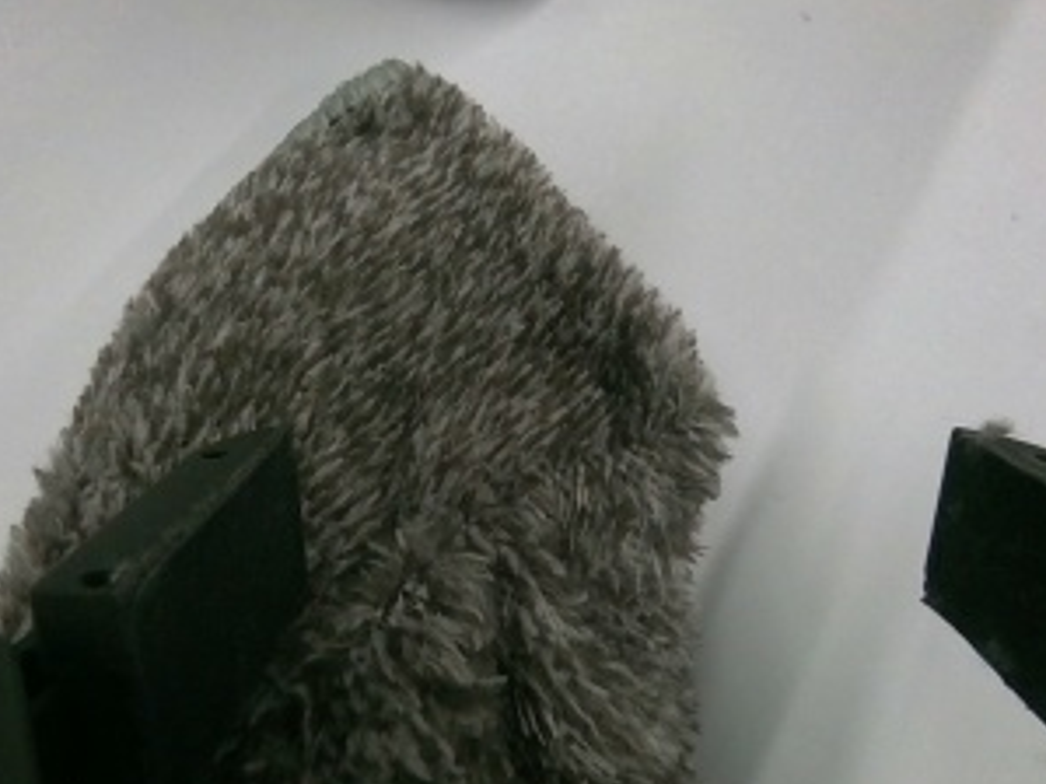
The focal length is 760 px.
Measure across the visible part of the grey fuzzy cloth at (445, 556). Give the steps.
Actual size ≈ 10.7 cm
Opposite edges: (146, 290), (692, 776)
Apparent size = √((692 − 146)² + (776 − 290)²) = 731 px
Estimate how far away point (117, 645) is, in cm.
5.8
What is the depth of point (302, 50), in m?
0.165
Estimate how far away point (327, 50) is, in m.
0.166
